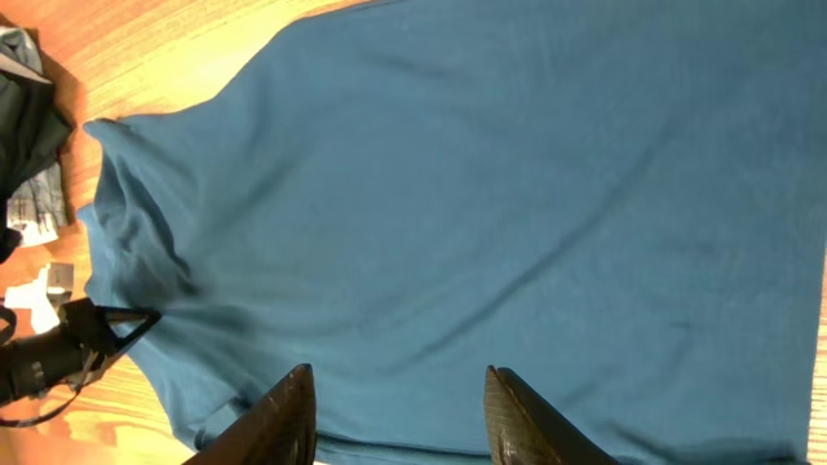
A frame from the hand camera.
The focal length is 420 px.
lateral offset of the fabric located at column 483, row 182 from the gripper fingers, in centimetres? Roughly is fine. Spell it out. Six centimetres to the right
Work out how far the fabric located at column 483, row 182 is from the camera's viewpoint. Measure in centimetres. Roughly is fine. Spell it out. Thirty-five centimetres
